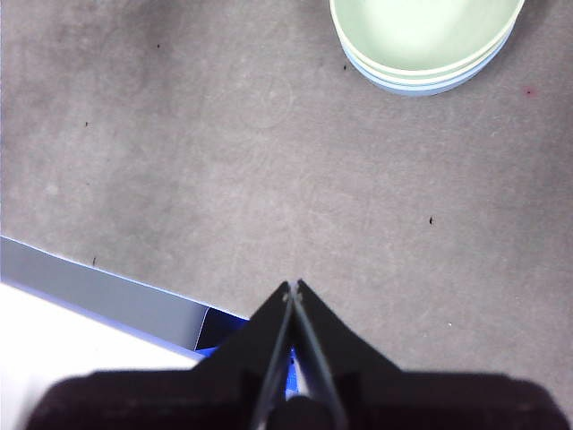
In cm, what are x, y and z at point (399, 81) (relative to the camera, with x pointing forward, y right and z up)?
(30.7, 8.0, 10.1)

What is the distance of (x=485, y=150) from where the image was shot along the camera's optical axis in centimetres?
34.1

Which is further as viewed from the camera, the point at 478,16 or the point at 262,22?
the point at 262,22

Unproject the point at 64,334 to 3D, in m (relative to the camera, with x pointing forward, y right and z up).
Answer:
(0.439, -0.248, -0.131)

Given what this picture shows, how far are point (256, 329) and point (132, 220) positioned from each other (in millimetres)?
374

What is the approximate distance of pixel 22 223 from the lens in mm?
473

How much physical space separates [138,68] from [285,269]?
0.282 metres

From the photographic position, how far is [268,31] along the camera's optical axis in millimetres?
415

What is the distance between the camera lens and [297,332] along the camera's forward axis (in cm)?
11.3

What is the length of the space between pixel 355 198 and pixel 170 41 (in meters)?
0.273

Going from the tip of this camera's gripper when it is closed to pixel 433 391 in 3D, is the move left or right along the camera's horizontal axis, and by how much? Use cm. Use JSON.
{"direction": "right", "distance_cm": 1.9}

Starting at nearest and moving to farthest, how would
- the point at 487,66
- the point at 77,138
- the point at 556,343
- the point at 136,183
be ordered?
1. the point at 556,343
2. the point at 487,66
3. the point at 136,183
4. the point at 77,138

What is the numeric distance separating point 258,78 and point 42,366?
1.273 ft

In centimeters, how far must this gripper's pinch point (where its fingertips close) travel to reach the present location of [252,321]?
3.5

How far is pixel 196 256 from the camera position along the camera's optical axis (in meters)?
0.405

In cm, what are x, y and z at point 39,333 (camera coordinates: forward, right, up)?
(44.9, -28.1, -13.3)

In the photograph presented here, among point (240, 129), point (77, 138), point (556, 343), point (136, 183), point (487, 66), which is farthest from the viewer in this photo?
point (77, 138)

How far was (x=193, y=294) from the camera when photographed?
40.0cm

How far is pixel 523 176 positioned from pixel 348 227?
0.484 feet

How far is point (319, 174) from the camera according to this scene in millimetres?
380

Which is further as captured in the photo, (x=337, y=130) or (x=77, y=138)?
(x=77, y=138)

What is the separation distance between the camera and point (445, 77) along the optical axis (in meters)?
0.304

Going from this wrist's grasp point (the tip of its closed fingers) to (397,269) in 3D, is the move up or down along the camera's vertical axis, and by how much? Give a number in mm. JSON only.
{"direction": "down", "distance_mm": 22}

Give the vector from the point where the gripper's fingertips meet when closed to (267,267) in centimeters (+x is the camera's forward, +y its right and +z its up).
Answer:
(24.9, -2.5, -2.5)

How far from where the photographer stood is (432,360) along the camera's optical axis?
0.332 m

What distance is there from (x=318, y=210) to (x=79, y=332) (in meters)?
0.289

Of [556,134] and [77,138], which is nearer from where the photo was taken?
[556,134]
